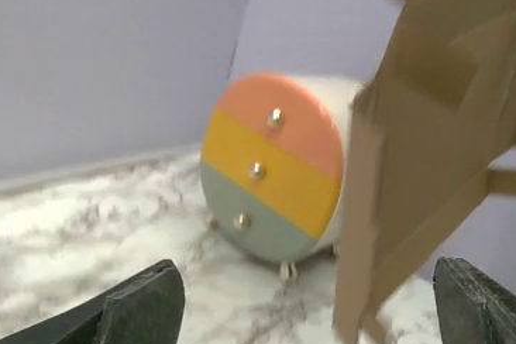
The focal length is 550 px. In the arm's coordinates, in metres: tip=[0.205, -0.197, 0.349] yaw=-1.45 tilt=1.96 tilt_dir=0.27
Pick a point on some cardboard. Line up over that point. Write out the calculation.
Cardboard: pixel (419, 179)
Where the gripper would land: below the image
Error right in the image ≈ 0.069 m
Error up in the image ≈ 0.166 m
Image right, in the arm's axes = (cos(yaw), sin(yaw)) = (cos(-1.45), sin(-1.45)) = (0.121, -0.993)
Image up, in the arm's axes = (-sin(yaw), cos(yaw)) = (0.993, 0.121)
Move = error right × image right + error up × image up = 0.069 × (0.121, -0.993) + 0.166 × (0.993, 0.121) = (0.173, -0.048) m
Goal = tip + move = (0.205, -0.197) + (0.173, -0.048) = (0.378, -0.245) m
Distance to move = √(0.173² + (-0.048)²) = 0.180 m
Lined up already (within 0.02 m)? 0.180 ≥ 0.02, so no
